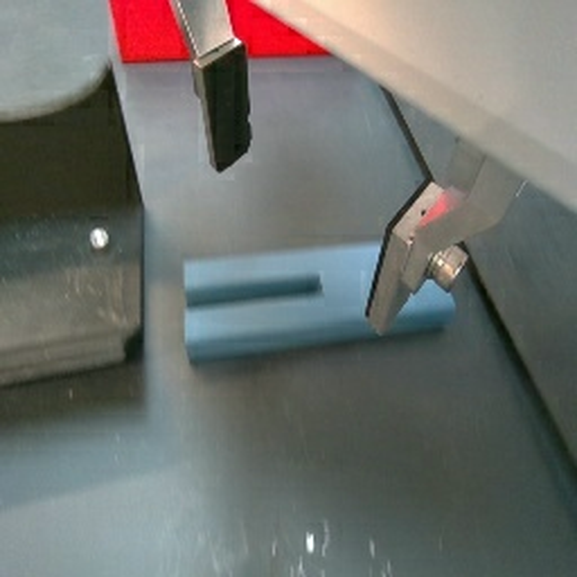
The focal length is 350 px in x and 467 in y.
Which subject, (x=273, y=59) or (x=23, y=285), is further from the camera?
(x=273, y=59)

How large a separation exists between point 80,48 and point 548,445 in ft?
1.35

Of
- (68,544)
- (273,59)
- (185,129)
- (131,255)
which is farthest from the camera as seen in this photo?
(273,59)

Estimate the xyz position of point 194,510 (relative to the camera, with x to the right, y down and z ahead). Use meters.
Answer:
(-0.038, 0.073, 0.154)

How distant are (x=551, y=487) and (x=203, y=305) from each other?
18.9cm

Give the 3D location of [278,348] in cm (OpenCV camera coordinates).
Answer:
(-0.2, 2.4, 19.2)

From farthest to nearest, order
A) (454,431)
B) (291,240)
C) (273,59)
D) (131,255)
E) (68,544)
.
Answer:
(273,59)
(291,240)
(131,255)
(454,431)
(68,544)

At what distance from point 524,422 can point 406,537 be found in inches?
3.31

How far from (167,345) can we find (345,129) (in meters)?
0.20

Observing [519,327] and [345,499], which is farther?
[519,327]

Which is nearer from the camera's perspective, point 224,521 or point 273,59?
point 224,521

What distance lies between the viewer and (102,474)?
15.8 centimetres

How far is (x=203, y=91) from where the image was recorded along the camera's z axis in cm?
14.3

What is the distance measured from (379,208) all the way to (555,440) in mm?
143

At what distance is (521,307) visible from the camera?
200 mm

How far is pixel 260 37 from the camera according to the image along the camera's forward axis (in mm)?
321

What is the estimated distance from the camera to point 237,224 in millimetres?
233

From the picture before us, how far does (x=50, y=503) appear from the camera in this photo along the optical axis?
150 mm

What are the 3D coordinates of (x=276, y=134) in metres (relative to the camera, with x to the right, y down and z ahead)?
(-0.005, -0.092, 0.280)

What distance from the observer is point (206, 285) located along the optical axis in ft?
0.62

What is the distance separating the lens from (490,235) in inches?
8.71

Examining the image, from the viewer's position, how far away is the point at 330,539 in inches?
6.02

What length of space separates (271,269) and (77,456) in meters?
0.12
